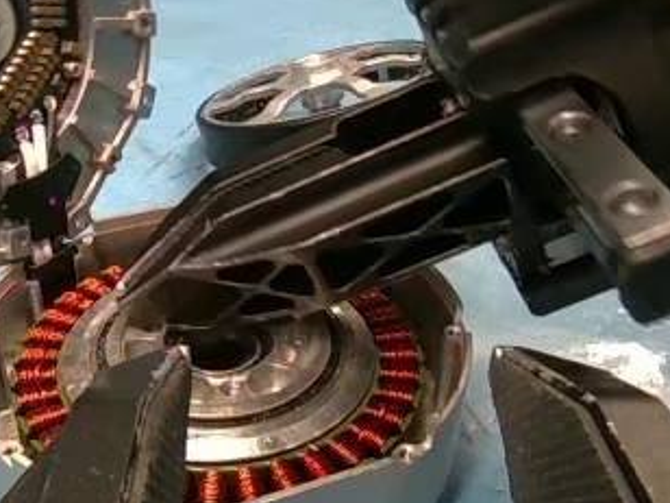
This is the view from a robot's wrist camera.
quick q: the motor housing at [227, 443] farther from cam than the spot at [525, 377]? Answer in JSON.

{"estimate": true}

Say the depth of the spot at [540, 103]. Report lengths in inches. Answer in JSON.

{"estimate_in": 5.2}

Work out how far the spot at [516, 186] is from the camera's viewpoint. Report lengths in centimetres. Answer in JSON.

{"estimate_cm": 13.9}

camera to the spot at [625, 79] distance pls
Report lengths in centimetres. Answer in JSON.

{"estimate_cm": 13.1}

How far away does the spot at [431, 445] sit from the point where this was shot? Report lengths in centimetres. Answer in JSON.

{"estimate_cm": 14.0}

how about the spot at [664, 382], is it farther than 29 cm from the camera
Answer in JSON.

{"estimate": false}

